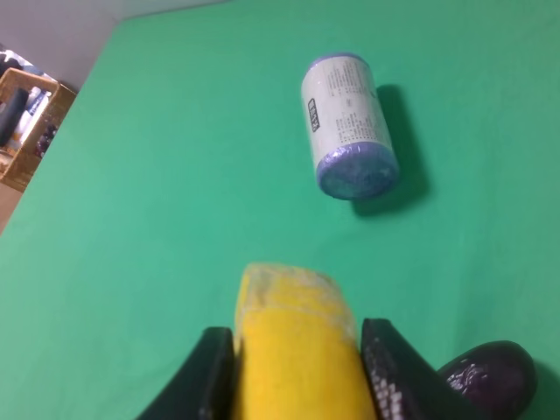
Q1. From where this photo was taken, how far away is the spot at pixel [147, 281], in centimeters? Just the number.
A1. 50.7

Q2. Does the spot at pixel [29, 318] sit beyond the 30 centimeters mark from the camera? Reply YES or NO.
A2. YES

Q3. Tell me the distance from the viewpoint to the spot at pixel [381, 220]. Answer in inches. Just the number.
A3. 16.0

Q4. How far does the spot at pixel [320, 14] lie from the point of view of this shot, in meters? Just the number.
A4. 0.550

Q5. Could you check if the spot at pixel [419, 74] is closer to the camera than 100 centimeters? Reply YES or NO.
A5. YES

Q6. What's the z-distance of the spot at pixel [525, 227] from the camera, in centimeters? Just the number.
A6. 34.8

